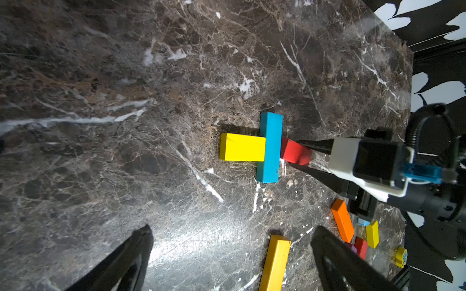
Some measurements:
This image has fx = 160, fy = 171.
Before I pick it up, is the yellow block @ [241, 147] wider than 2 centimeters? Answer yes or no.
yes
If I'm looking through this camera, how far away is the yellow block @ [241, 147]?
7.8 inches
